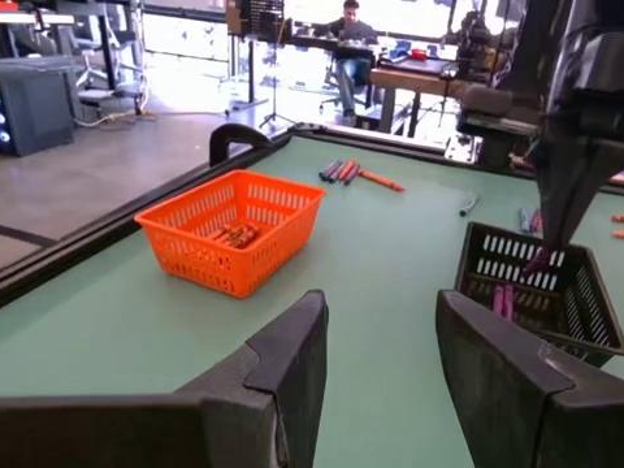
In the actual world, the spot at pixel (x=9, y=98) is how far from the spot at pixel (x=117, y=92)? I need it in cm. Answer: 92.7 centimetres
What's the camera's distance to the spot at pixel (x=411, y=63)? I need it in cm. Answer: 198.3 centimetres
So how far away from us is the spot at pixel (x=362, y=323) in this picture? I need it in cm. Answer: 35.6 centimetres
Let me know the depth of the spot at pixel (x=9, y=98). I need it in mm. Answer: 2260 millimetres
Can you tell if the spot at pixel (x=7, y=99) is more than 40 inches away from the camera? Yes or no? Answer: yes
